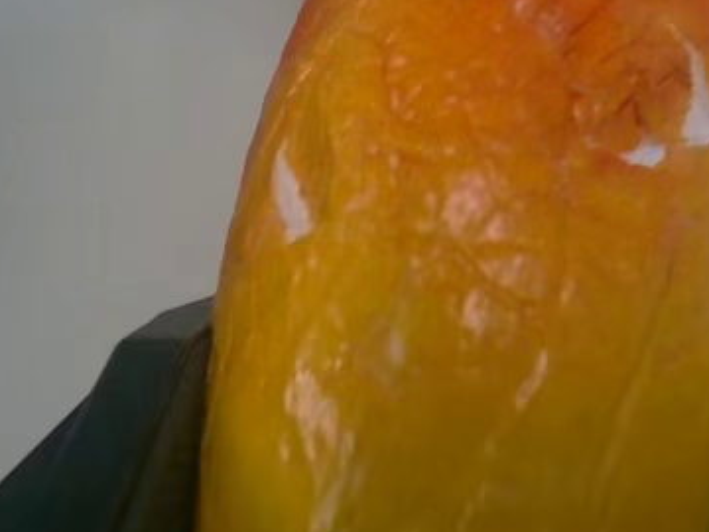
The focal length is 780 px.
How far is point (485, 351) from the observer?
58mm

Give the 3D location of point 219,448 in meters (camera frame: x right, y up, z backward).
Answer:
(-0.011, -0.015, -0.066)

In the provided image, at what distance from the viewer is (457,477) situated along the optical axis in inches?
2.25

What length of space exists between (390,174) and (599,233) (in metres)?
0.02

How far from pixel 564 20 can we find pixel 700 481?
0.132 ft

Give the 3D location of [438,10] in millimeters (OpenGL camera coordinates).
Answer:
(7, 22, -66)

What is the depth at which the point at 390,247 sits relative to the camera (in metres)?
0.06

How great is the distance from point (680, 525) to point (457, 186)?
33 millimetres

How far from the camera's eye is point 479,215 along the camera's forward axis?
60 mm

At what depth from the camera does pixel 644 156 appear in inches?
2.44

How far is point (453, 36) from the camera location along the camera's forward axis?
0.213 ft

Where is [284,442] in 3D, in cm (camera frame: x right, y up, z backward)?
(-0.5, -1.4, -6.1)

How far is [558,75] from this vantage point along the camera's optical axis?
0.207 ft

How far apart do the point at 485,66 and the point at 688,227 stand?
0.02 metres

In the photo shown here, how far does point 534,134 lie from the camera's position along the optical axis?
6.2cm

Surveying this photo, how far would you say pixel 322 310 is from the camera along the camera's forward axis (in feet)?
0.20
